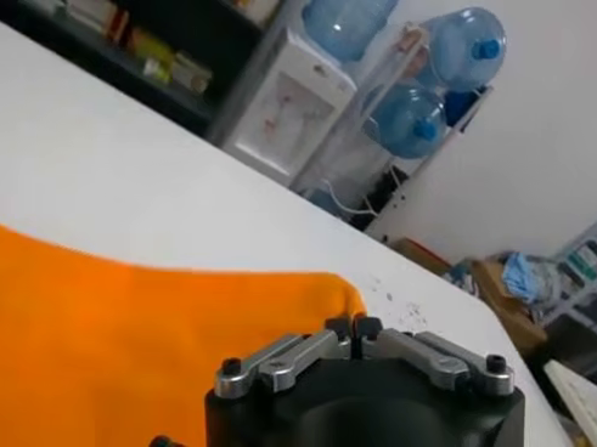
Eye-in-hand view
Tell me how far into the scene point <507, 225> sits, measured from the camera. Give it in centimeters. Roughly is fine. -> 222
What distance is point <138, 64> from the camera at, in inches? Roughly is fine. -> 58
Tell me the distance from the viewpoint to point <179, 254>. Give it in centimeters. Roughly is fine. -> 39
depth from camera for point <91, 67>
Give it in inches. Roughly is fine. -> 58
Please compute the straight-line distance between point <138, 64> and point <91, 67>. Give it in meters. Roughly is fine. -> 0.16
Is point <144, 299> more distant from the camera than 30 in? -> nope
